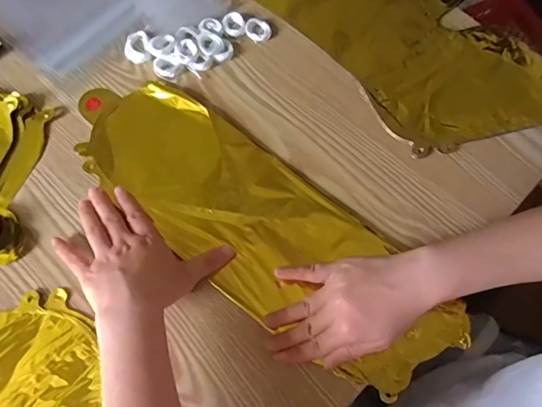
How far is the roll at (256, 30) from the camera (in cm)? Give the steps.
Edges: (244, 30), (272, 30)
Physical size ~ 3.0 cm
Apparent size = 272 - 244 = 28 px
Focal length ~ 460 px
Depth = focal length * physical size / apparent size = 460 * 3.0 / 28 = 49.3 cm
